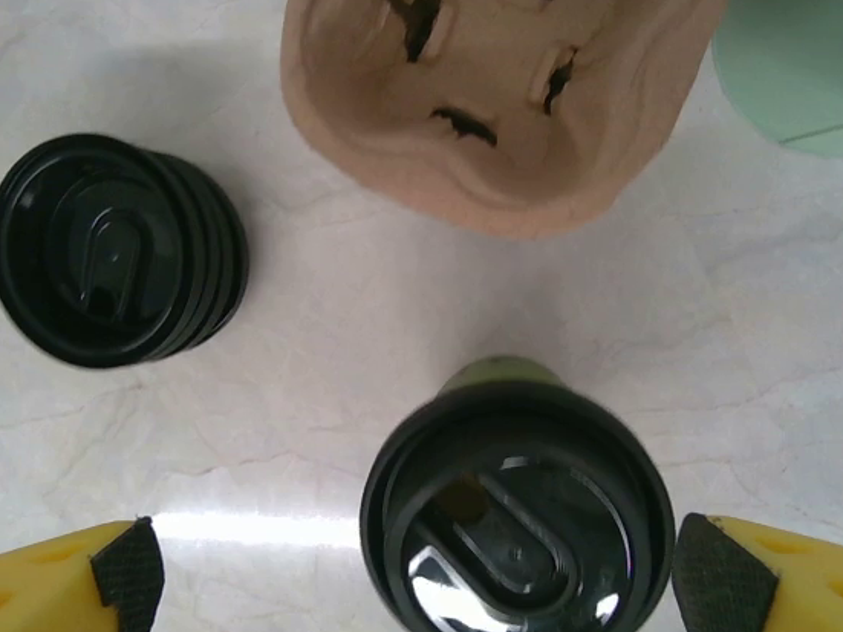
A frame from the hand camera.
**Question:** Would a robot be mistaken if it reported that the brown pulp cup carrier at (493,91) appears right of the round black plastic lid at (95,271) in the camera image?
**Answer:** no

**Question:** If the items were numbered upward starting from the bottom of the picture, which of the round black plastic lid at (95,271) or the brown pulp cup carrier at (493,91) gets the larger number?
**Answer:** the brown pulp cup carrier

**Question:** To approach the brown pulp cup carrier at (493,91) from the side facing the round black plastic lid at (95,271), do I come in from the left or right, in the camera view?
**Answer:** left

